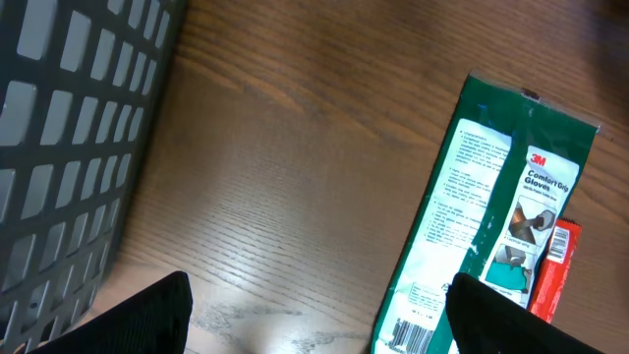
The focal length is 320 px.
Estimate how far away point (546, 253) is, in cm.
30.1
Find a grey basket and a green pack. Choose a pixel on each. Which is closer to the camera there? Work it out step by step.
Grey basket: pixel (85, 49), depth ≈ 15.2 cm
Green pack: pixel (516, 147), depth ≈ 29.1 cm
Comparison: 15.2 < 29.1
Closer: grey basket
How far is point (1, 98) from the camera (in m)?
0.116
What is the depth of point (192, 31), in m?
0.281
